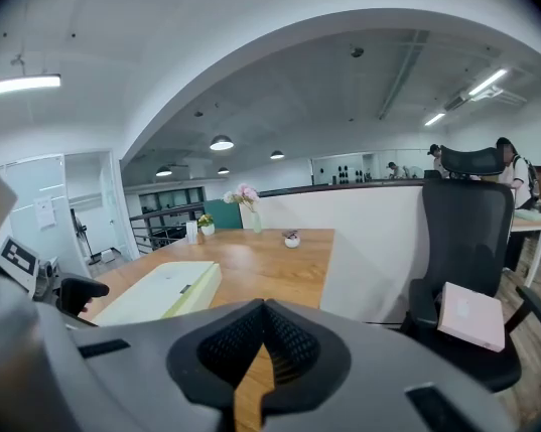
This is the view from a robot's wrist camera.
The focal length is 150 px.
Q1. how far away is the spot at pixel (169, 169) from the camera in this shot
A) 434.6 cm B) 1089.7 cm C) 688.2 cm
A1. A)

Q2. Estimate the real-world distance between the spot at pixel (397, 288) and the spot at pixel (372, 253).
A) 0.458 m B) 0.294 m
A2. B)

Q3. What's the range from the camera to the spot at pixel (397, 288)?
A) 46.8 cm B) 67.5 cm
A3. B)

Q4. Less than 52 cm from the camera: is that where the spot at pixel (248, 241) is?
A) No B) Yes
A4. A)

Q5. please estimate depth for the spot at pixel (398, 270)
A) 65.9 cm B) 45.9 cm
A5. A)

